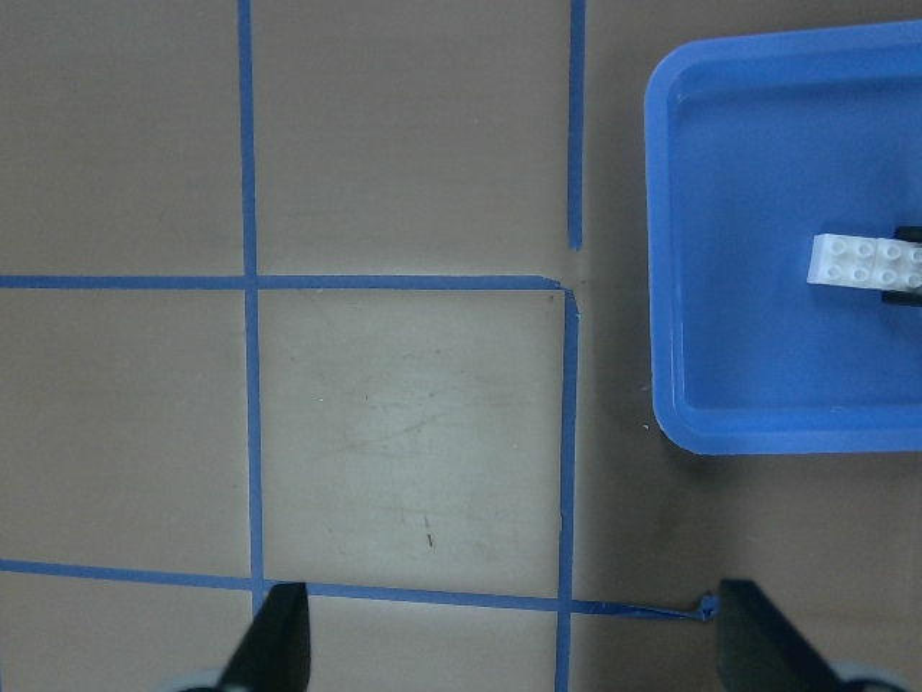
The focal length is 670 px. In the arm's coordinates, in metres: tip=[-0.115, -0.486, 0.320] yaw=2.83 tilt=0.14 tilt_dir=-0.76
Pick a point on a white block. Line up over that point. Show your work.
White block: pixel (846, 260)
Spot straight below the gripper: (541, 402)
Error right in the image ≈ 0.196 m
Error up in the image ≈ 0.096 m
Image right, in the arm's axes = (cos(yaw), sin(yaw)) = (cos(2.83), sin(2.83)) = (-0.952, 0.307)
Image up, in the arm's axes = (-sin(yaw), cos(yaw)) = (-0.307, -0.952)
Move = error right × image right + error up × image up = 0.196 × (-0.952, 0.307) + 0.096 × (-0.307, -0.952) = (-0.216, -0.031) m
Goal = tip + move = (-0.115, -0.486) + (-0.216, -0.031) = (-0.331, -0.517) m
Distance to move = √((-0.216)² + (-0.031)²) = 0.218 m
Lined up before moving (within 0.02 m)? 0.218 ≥ 0.02, so no
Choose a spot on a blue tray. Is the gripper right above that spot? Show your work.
Blue tray: pixel (785, 136)
Spot straight below the gripper: (541, 402)
Error right in the image ≈ 0.164 m
Error up in the image ≈ 0.180 m
Image right, in the arm's axes = (cos(yaw), sin(yaw)) = (cos(2.83), sin(2.83)) = (-0.952, 0.307)
Image up, in the arm's axes = (-sin(yaw), cos(yaw)) = (-0.307, -0.952)
Move = error right × image right + error up × image up = 0.164 × (-0.952, 0.307) + 0.180 × (-0.307, -0.952) = (-0.211, -0.121) m
Goal = tip + move = (-0.115, -0.486) + (-0.211, -0.121) = (-0.326, -0.607) m
Distance to move = √((-0.211)² + (-0.121)²) = 0.243 m
Lined up (within 0.02 m)? 0.243 ≥ 0.02, so no
